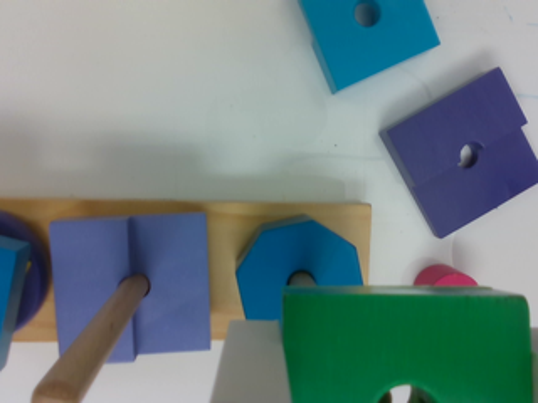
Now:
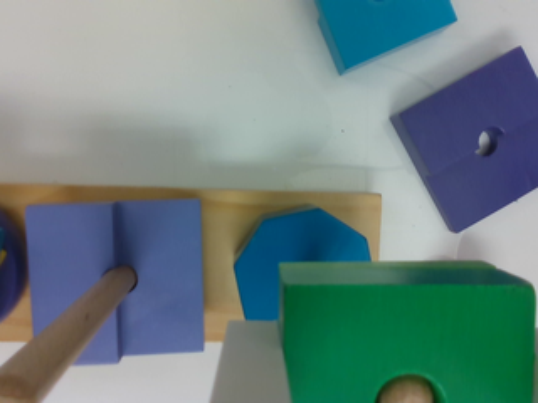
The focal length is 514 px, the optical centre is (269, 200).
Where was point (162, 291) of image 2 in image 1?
[172, 296]
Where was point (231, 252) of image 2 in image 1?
[233, 259]
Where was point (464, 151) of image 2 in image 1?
[447, 164]
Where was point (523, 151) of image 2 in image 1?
[502, 163]
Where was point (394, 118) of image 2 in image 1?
[382, 133]
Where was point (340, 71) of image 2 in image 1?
[332, 91]
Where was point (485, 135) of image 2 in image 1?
[466, 148]
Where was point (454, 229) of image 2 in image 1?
[439, 234]
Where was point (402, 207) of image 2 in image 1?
[391, 215]
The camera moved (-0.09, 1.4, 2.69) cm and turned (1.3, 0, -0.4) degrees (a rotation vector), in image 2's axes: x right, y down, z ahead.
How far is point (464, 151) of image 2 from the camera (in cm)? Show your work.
Same point in image 1: (447, 164)
Lens distortion: small
With the camera's turn undone = (447, 164) rotated by (-1.3, 0, 0.4) degrees = (447, 177)
Shift in y = 177 - 151 = 26 px
Pixels from centre = 177 - 200 = -23 px
Depth = (focal length * move down - pixels from centre * move ahead) / shift = (514 * 1.4 - (-23) * 2.69) / 26 = (719.6 - (-61.87)) / 26 = 781.47 / 26 = 30.1 cm
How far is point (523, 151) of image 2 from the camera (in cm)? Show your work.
Same point in image 1: (502, 163)
Lens distortion: small
With the camera's turn undone = (502, 163) rotated by (-1.3, 0, 0.4) degrees = (502, 176)
Shift in y = 176 - 151 = 25 px
Pixels from centre = 176 - 200 = -24 px
Depth = (focal length * move down - pixels from centre * move ahead) / shift = (514 * 1.4 - (-24) * 2.69) / 25 = (719.6 - (-64.56)) / 25 = 784.16 / 25 = 31.4 cm
